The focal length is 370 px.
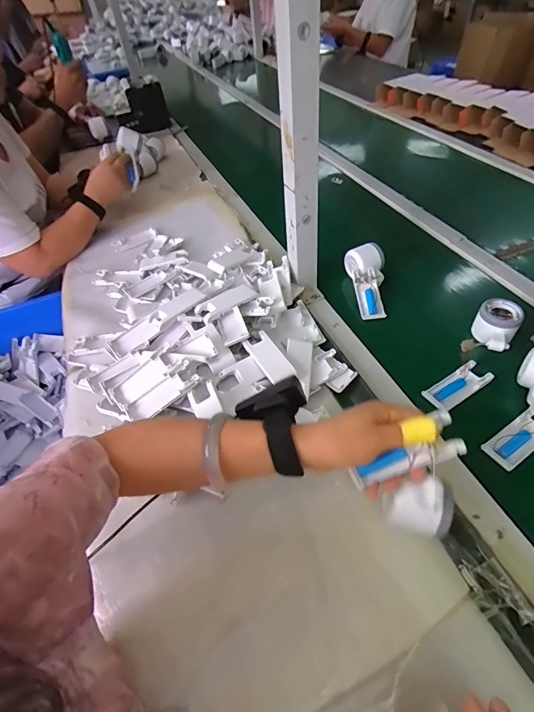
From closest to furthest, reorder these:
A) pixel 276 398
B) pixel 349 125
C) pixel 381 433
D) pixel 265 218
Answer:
pixel 381 433, pixel 276 398, pixel 265 218, pixel 349 125

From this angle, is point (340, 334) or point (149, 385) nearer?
point (149, 385)

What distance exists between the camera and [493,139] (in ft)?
3.436

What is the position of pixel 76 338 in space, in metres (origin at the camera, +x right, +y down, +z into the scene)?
(-0.319, -0.030, 0.624)

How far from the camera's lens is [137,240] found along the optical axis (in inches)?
33.51

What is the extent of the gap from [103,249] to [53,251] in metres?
0.098

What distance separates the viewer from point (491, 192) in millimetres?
1044

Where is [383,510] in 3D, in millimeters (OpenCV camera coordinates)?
(116, 153, 369)

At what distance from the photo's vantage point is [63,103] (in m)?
1.160

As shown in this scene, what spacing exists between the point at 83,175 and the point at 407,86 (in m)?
1.147

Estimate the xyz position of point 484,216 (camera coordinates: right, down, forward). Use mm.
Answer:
(610, -390, 1042)

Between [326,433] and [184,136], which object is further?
[184,136]

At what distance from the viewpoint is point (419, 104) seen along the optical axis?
4.144 feet

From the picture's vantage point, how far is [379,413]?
33.8 cm

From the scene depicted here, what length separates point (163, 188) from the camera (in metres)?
1.016

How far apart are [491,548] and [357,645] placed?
172 mm

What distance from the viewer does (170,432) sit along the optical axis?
1.172 ft

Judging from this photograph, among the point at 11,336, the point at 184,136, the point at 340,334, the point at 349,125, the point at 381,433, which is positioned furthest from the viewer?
the point at 349,125

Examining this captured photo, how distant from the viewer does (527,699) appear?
0.309 meters

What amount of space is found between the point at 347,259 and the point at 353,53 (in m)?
2.126

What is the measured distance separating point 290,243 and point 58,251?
0.517 m

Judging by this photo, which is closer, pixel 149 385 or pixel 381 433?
pixel 381 433

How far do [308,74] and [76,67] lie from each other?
1109 mm
